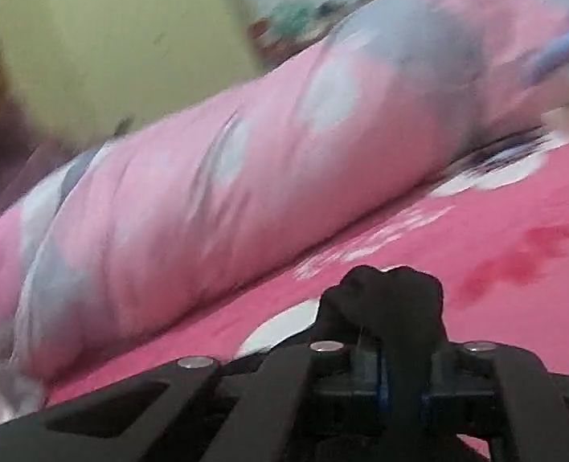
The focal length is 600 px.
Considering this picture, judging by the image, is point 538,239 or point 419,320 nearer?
point 419,320

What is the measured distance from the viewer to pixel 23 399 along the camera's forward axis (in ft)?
2.47

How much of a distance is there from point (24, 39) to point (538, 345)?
8.055ft

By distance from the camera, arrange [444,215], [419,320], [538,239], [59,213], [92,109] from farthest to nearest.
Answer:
[92,109] → [59,213] → [444,215] → [538,239] → [419,320]

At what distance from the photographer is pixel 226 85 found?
226.9 centimetres

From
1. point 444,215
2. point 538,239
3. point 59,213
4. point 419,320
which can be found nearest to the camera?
point 419,320

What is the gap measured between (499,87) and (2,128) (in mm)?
971

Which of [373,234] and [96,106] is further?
[96,106]

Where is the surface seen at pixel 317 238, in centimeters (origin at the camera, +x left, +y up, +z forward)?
(-4.4, -0.9, 80.5)

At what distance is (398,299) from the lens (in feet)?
0.41

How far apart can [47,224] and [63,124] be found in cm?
169.9

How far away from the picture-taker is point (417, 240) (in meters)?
0.69

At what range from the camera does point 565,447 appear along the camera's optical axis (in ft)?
0.20

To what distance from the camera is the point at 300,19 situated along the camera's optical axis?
2380 mm

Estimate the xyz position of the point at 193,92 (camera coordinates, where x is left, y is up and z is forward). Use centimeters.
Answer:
(36.7, 53.1, 228.9)

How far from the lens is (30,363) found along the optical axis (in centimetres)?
80.1

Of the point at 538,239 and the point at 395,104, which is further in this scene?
the point at 395,104

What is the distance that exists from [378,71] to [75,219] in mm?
465

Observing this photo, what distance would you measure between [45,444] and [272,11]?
8.646 ft

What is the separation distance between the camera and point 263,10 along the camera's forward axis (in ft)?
8.28

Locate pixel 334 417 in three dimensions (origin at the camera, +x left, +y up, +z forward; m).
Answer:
(-0.007, -0.030, 0.094)

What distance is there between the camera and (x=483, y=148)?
0.85 metres

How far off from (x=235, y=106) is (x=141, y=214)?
212mm
